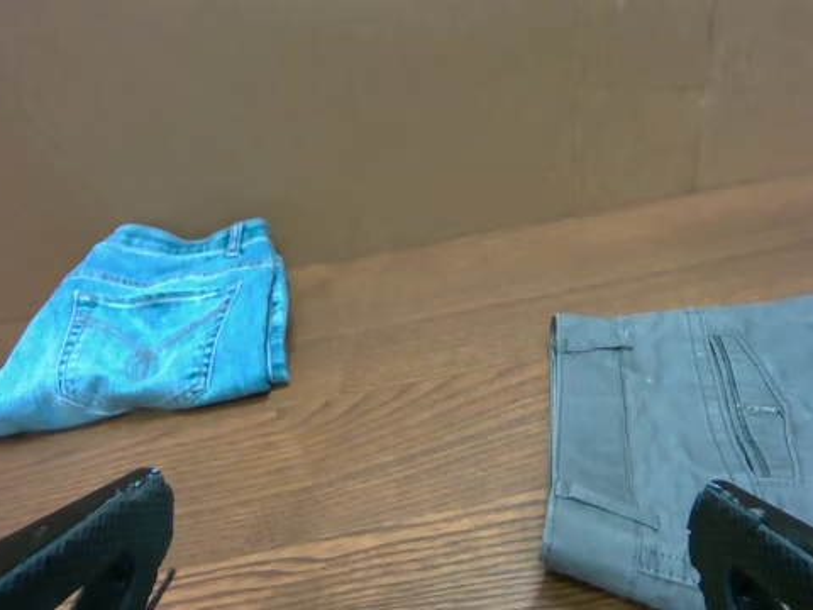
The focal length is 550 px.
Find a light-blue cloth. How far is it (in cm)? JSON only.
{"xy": [156, 331], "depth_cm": 45.3}
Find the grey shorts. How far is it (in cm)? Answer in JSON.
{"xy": [800, 397], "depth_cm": 33.7}
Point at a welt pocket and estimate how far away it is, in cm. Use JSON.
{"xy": [751, 400], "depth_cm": 34.0}
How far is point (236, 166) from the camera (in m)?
0.552
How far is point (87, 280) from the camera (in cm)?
49.2
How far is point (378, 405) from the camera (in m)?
0.390
